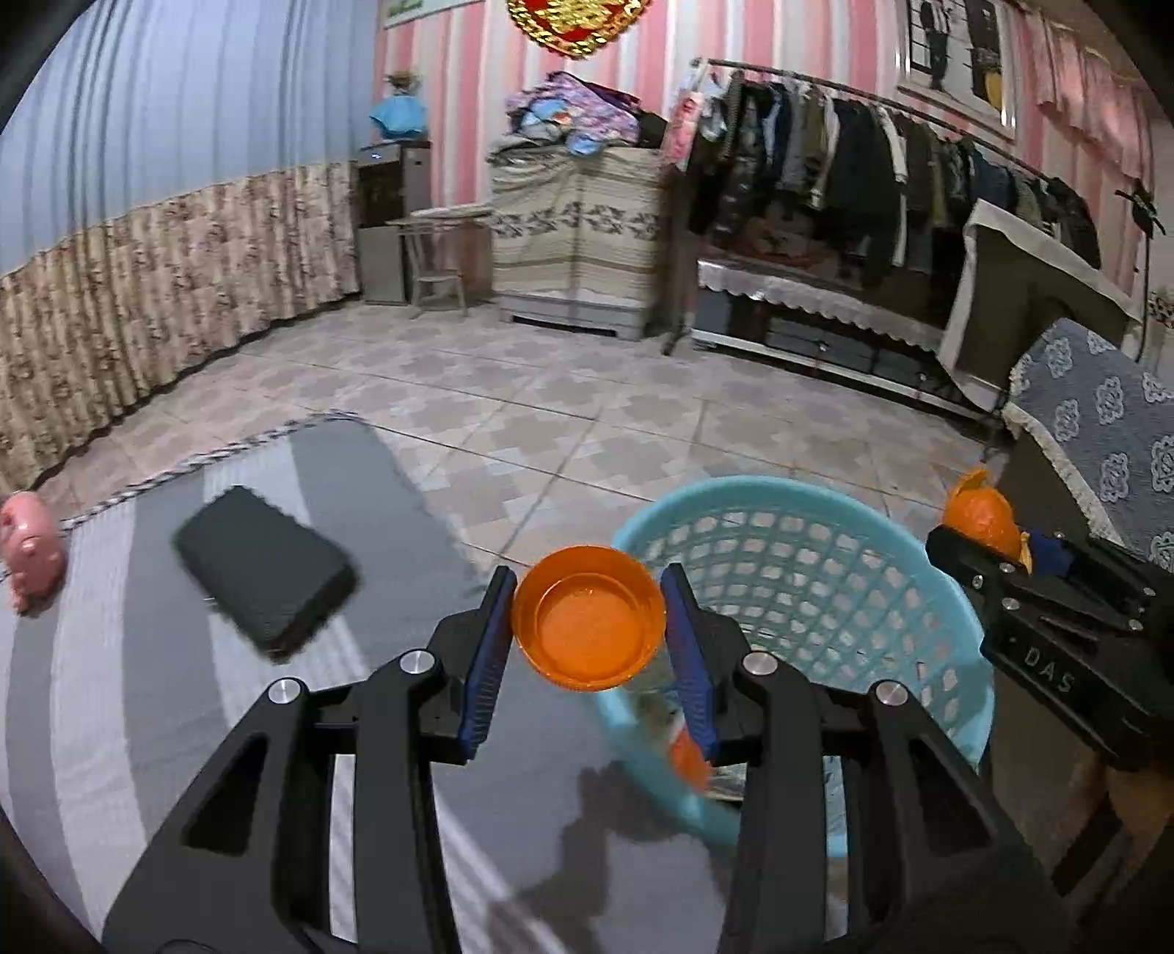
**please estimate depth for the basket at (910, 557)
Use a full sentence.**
The basket at (910, 557) lies at roughly 0.249 m from the camera.

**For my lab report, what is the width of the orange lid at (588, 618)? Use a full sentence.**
The orange lid at (588, 618) measures 0.039 m across.

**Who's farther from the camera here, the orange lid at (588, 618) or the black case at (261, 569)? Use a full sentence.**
Seen from the camera, of the orange lid at (588, 618) and the black case at (261, 569) the further one is the black case.

